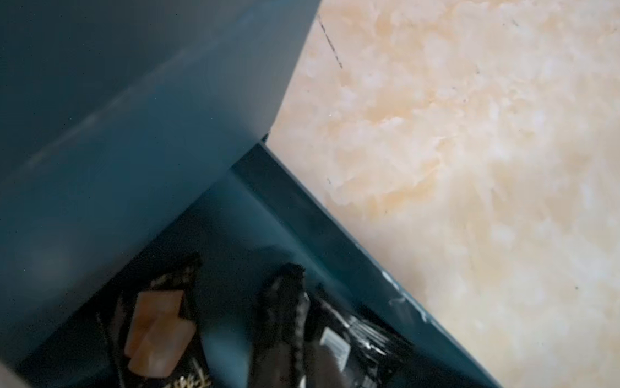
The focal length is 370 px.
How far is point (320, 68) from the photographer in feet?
0.763

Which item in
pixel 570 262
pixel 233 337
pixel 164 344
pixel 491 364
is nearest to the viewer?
pixel 164 344

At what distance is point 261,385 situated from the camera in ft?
0.268

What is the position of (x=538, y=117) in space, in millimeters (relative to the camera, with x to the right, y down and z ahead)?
(163, -53, 270)

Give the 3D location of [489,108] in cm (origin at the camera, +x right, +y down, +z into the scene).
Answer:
(12.4, -5.7, 26.0)

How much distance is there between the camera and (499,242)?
23.7 centimetres

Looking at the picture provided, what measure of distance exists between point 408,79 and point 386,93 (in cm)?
2.1

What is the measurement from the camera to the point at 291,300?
17.6cm

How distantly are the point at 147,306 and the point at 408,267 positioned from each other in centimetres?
13.8

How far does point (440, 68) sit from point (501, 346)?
16.6cm

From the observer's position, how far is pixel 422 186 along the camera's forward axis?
0.232 meters

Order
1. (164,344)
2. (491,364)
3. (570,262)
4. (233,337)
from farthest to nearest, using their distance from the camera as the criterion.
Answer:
(570,262), (491,364), (233,337), (164,344)

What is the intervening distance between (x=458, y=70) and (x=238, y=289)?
20.2cm

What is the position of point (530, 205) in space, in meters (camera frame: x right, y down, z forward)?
(0.142, 0.006, 0.250)

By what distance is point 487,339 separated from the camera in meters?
0.221

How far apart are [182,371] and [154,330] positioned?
0.062 feet

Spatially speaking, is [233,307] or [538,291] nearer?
[233,307]

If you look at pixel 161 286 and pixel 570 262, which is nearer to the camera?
pixel 161 286

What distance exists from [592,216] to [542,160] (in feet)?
0.153

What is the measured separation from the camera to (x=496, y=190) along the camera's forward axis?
245 mm

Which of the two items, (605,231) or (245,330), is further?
(605,231)

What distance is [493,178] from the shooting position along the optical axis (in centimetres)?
24.7

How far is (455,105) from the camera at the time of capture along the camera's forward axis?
0.253 meters
